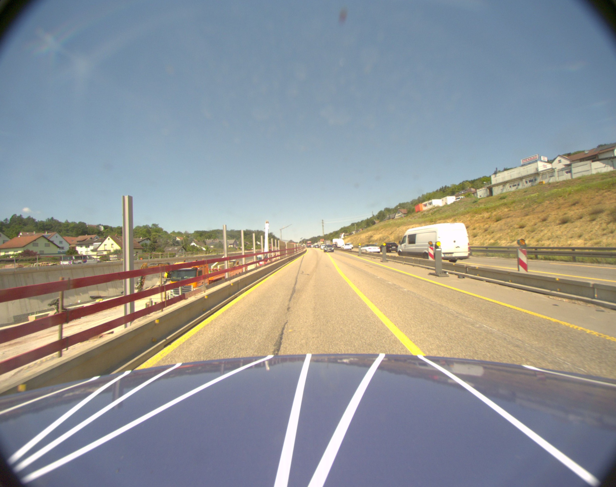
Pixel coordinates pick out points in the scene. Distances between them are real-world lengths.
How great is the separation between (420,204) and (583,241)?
6717 centimetres

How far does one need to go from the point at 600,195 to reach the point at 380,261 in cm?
2006

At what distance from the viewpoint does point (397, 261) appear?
15985 mm

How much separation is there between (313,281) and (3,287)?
30.3m

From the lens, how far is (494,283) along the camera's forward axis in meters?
7.35

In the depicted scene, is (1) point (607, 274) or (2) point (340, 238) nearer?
(1) point (607, 274)

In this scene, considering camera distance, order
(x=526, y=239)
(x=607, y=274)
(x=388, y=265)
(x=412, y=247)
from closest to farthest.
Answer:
(x=607, y=274) < (x=388, y=265) < (x=412, y=247) < (x=526, y=239)

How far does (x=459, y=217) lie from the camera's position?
35.8m

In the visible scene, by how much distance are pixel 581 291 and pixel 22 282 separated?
38171 millimetres

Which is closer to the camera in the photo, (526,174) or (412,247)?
(412,247)

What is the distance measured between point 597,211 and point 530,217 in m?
5.58

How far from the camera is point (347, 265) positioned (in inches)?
608

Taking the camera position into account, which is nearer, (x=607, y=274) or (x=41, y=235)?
(x=607, y=274)

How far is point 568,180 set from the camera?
38.5 m

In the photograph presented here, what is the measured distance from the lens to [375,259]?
20.5m

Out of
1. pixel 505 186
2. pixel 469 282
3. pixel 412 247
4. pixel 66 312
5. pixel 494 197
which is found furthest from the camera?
pixel 505 186

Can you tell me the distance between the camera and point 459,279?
28.3 feet

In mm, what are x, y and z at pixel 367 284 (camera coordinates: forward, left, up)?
(8473, -2273, -1508)

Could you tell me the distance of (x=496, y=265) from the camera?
504 inches

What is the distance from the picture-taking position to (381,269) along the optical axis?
12832 millimetres

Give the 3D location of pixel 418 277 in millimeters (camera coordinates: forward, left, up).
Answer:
(9638, -4882, -1399)

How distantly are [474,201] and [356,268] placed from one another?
55971 millimetres

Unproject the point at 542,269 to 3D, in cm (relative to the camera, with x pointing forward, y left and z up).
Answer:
(1096, -1180, -116)
